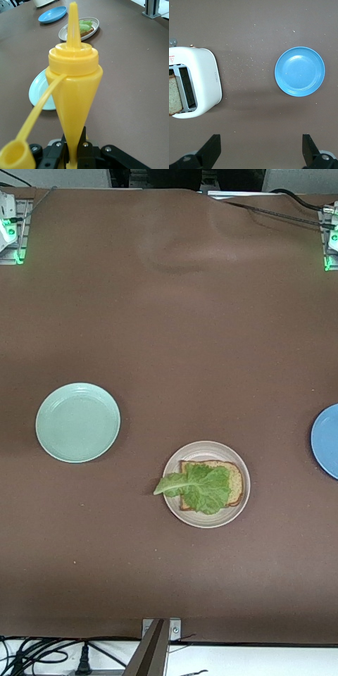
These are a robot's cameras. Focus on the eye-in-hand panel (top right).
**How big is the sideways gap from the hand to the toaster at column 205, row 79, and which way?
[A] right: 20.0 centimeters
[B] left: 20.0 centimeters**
[B]

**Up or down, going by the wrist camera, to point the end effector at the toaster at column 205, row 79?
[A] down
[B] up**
[B]

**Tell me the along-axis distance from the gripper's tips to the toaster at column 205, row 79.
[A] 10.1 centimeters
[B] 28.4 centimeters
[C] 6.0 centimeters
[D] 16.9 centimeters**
[B]

